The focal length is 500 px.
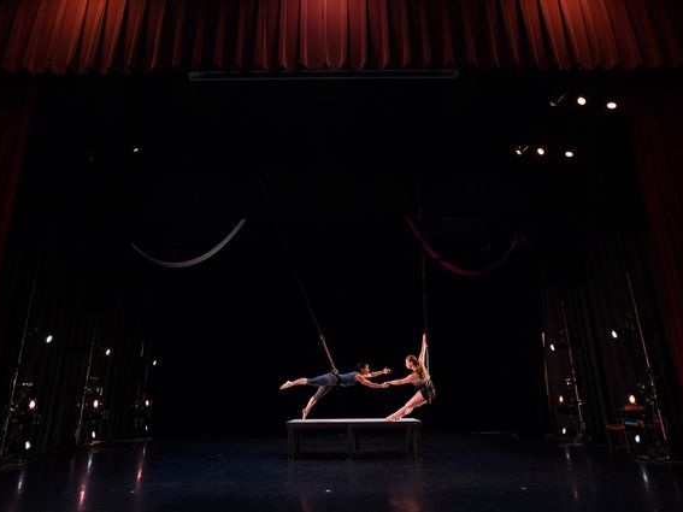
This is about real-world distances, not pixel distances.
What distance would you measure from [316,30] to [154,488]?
12.4 feet

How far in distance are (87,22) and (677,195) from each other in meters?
4.74

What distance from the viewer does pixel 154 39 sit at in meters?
3.82

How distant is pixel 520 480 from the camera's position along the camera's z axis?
4169 millimetres

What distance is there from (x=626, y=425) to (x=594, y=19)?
4.24 meters

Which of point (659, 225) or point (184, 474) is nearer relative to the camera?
point (659, 225)

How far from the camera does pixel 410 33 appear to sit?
3939 mm

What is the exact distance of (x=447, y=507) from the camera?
311 cm

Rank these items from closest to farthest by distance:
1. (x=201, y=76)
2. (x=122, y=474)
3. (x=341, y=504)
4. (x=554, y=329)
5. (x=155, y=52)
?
(x=341, y=504) → (x=155, y=52) → (x=122, y=474) → (x=201, y=76) → (x=554, y=329)

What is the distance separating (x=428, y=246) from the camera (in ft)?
25.2

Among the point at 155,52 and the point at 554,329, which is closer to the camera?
the point at 155,52

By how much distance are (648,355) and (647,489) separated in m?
2.10

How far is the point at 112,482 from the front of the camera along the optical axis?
407 cm

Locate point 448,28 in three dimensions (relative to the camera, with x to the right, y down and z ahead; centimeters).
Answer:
(83, -177, 389)

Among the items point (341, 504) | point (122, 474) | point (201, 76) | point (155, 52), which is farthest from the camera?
point (201, 76)

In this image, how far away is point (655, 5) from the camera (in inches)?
159

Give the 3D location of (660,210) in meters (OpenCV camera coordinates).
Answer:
(2.40, -0.34, 3.78)

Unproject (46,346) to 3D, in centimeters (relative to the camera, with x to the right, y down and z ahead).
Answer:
(-386, 118, 645)

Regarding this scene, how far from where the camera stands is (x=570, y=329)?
7769mm

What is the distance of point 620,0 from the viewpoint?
159 inches

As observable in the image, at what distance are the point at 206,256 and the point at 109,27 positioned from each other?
161 inches

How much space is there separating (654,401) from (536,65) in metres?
3.83

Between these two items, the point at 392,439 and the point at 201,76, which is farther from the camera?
the point at 392,439
